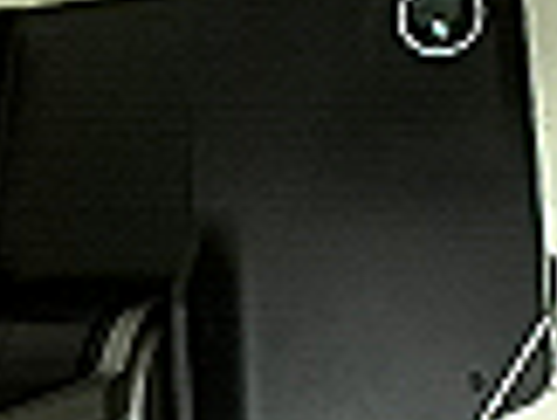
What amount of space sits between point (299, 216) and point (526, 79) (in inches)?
6.69

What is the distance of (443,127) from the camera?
1.339 feet

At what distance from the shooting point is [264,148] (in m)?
0.424

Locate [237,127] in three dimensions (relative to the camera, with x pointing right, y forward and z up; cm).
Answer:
(-2.9, 42.7, 5.7)

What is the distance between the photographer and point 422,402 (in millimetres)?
403

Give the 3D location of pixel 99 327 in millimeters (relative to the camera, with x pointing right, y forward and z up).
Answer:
(-105, 362, -68)

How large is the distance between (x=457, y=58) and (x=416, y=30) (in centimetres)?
3.2

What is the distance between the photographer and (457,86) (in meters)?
0.407

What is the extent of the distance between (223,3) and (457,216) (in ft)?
0.713

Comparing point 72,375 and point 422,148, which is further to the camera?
point 422,148

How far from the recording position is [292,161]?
1.381 ft

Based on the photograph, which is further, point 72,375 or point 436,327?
point 436,327

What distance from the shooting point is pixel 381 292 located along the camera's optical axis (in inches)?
16.13

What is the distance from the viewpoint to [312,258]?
41.6 cm

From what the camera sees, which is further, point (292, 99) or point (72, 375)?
point (292, 99)

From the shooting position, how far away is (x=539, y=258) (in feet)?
1.306

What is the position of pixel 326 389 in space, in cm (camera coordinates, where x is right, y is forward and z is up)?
(3.0, 40.8, -11.5)

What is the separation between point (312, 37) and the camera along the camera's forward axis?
16.66 inches

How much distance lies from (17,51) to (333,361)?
0.369 m

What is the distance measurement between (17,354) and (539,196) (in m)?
0.332

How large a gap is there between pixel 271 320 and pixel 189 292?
0.197 ft
